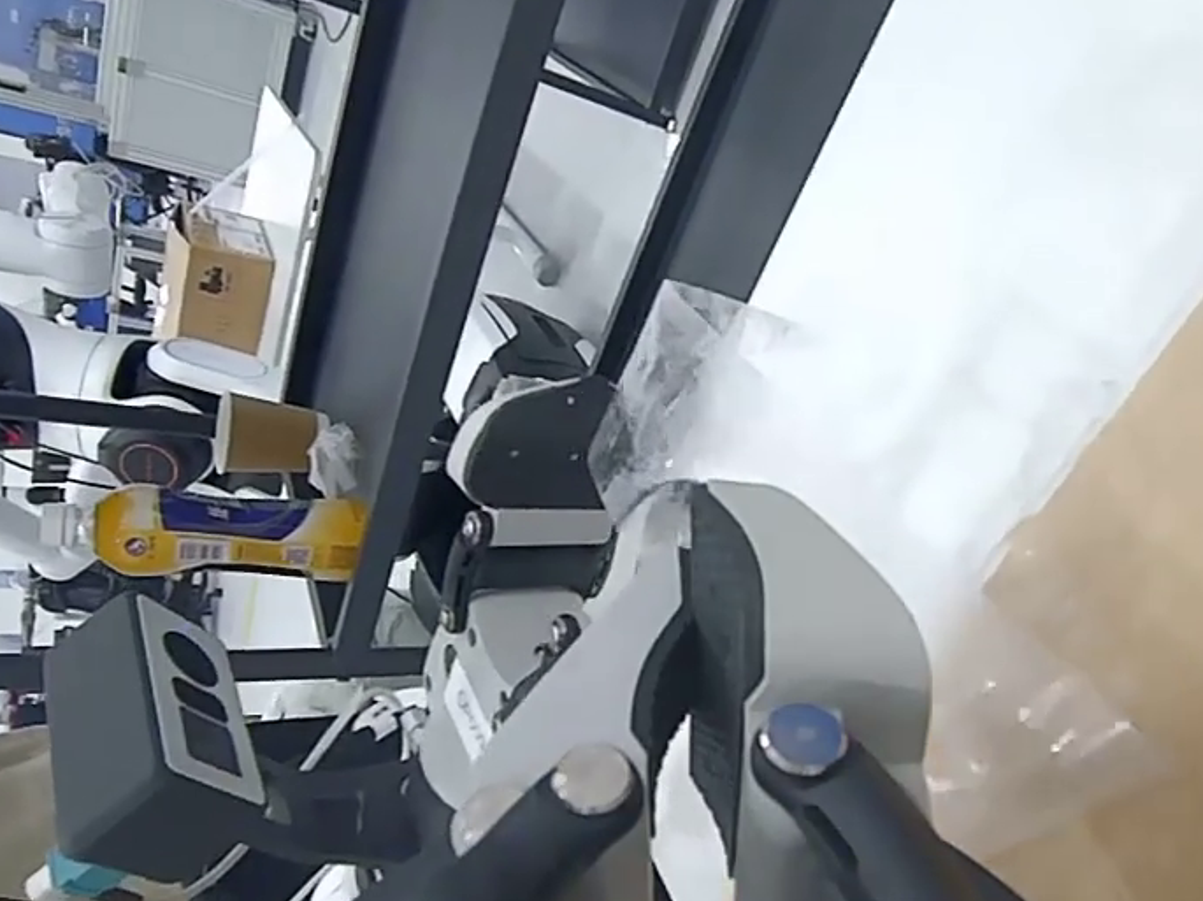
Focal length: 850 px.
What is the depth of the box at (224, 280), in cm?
134.9
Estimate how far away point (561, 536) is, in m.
0.25
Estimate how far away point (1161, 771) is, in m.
0.12
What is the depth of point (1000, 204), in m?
0.36
